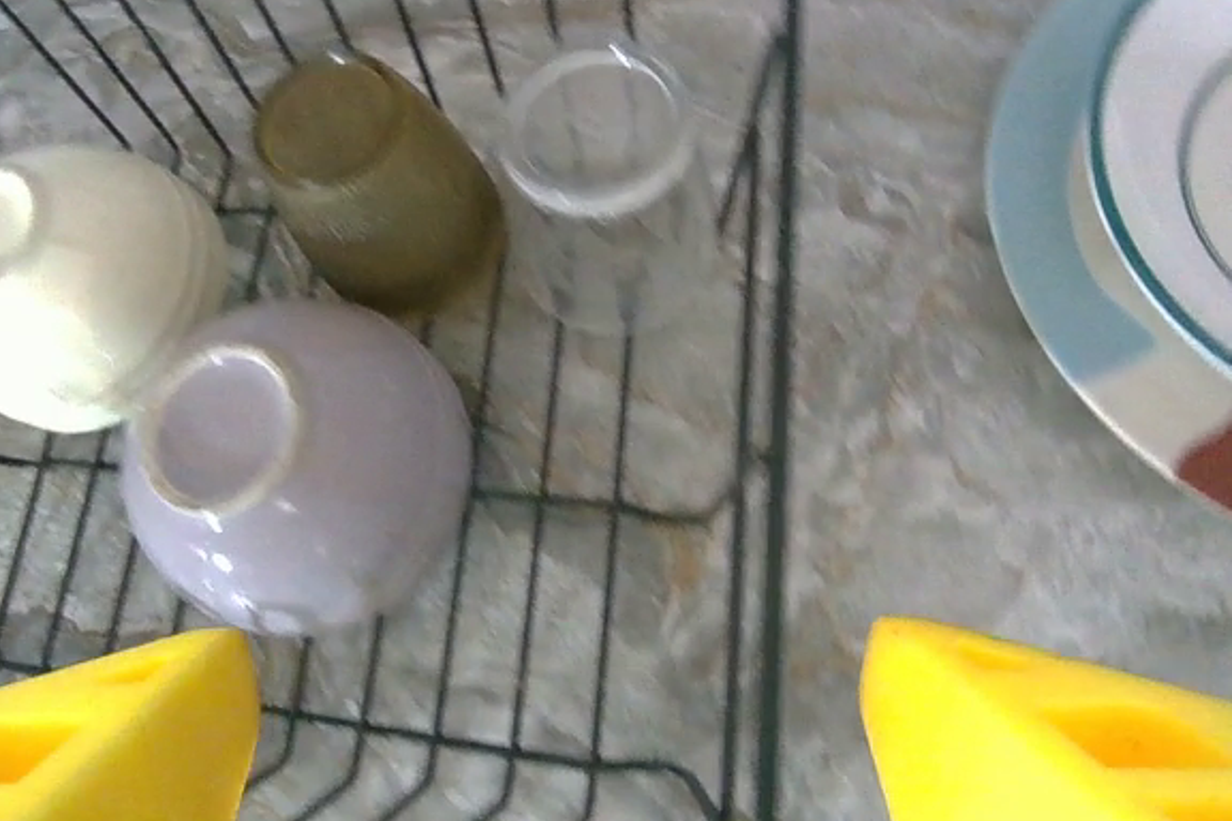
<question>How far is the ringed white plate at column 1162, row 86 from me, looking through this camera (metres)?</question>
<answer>0.278 m, roughly.</answer>
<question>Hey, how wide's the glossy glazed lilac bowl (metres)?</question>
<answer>Around 0.100 m, I'd say.</answer>
